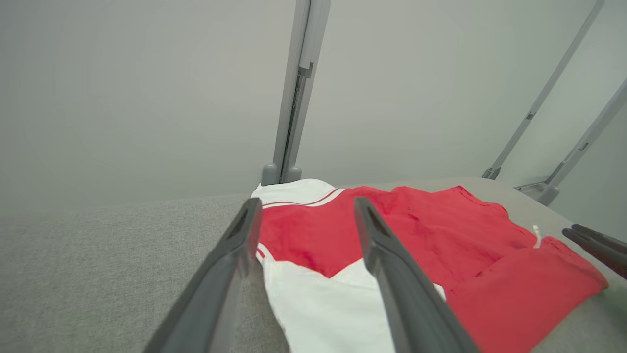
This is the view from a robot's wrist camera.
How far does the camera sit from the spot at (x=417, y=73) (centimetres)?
62.8 cm or so.
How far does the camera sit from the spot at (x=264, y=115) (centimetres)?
55.1 cm or so.
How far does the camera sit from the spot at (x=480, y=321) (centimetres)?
20.1 cm or so.
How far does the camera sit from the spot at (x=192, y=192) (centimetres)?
58.4 cm or so.
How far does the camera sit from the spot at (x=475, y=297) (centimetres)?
21.8 cm or so.
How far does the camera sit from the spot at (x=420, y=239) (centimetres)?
28.7 cm or so.
